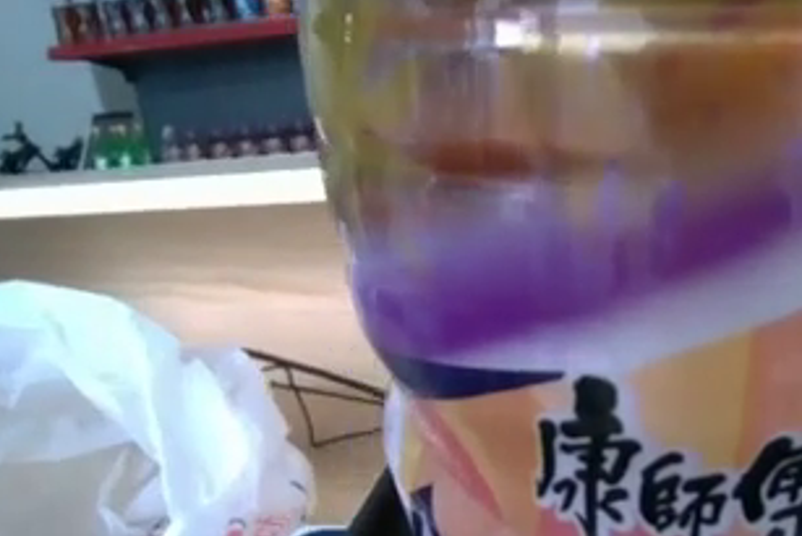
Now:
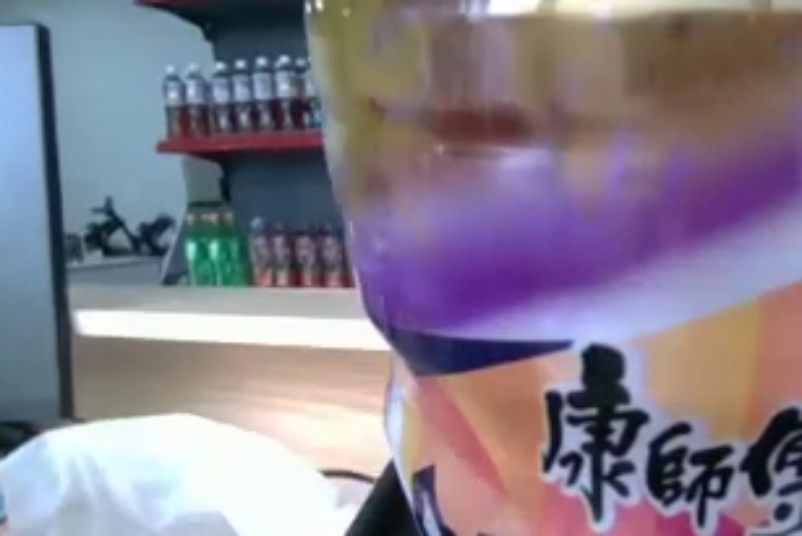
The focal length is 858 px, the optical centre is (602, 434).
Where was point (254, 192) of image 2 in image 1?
[162, 98]
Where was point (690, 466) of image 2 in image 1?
moved
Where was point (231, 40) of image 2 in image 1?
out of view
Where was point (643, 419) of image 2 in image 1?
moved
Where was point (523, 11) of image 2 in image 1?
moved
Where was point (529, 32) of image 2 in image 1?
moved
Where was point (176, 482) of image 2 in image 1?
[22, 353]
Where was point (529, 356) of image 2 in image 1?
moved
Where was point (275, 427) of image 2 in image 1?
[161, 315]
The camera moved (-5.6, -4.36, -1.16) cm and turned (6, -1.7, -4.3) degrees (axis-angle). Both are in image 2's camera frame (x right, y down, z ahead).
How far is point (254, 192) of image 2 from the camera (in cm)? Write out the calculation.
In image 1: (162, 98)
Lens distortion: small
Corrected for the turn = (162, 98) rotated by (-6, 1.7, 4.3) degrees = (230, 173)
Disparity in x = 230 - 254 = -24 px
Pixels from centre = 230 - 602 = -372 px
Depth = (focal length * move right - pixels from centre * move ahead) / disparity = (858 * (-5.6) - (-372) * (-1.16)) / (-24) = (-4804.8 - 431.52) / (-24) = -5236.32 / (-24) = 218.2 cm
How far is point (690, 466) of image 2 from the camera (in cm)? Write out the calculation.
In image 1: it moved, so can't triangulate
Estimated depth: about 6.7 cm
